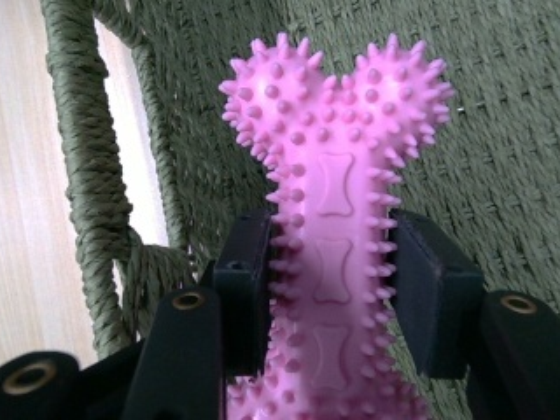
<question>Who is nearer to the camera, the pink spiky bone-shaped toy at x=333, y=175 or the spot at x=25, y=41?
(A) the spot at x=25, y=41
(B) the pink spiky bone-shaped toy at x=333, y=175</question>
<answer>(B)</answer>
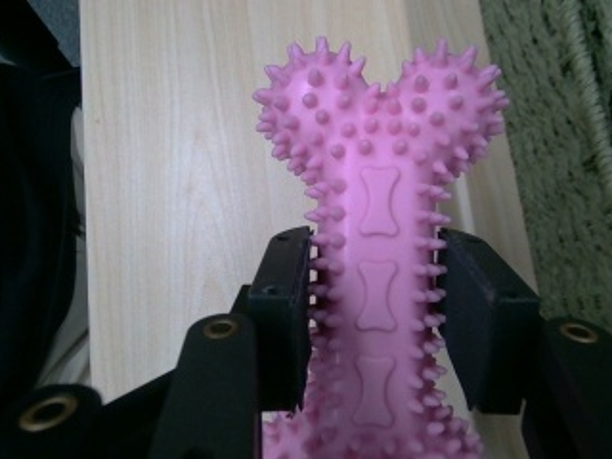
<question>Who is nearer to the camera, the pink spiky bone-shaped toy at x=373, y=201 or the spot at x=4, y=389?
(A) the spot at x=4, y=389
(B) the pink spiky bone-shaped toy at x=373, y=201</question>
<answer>(B)</answer>
